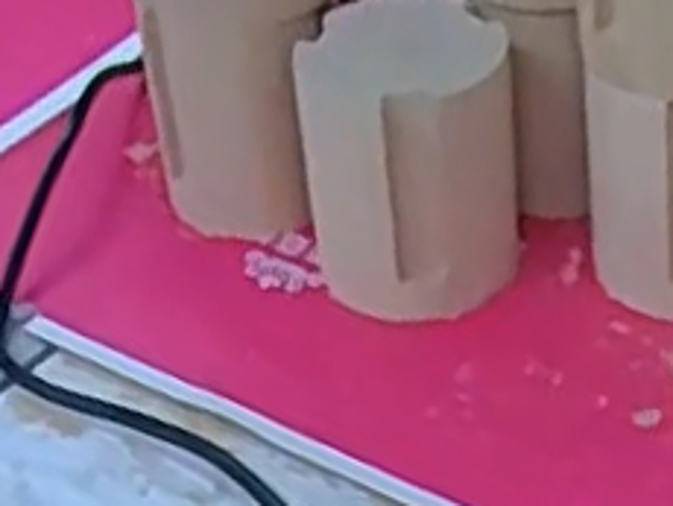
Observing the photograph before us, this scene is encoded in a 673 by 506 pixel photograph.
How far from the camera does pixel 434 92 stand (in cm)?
60.5

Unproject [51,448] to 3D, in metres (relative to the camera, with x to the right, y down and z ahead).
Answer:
(-0.107, 0.073, 0.622)

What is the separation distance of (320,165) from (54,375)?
0.13 meters

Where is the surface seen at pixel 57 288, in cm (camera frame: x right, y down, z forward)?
(-11.5, 1.4, 69.2)

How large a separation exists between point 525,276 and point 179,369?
0.14 m

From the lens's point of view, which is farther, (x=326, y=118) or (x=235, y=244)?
(x=235, y=244)

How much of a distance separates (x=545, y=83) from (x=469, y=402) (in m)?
0.13

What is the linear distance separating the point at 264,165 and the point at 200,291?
0.06 m

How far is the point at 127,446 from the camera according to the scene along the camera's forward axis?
0.62 m

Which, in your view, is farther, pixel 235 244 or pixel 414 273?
pixel 235 244

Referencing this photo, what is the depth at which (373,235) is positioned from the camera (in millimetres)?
641

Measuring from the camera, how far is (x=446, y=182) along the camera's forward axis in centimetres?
62.3

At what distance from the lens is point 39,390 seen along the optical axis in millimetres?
647

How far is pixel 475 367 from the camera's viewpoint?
63.1cm

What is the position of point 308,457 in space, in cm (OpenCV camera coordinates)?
(-1.0, 7.3, 60.0)

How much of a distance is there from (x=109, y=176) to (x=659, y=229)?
0.830 ft

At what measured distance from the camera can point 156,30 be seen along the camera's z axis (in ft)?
2.26

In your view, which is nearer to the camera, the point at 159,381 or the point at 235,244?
the point at 159,381

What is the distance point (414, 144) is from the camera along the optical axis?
2.003ft

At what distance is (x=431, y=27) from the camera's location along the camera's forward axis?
0.63 metres

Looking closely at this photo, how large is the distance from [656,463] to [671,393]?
0.125ft
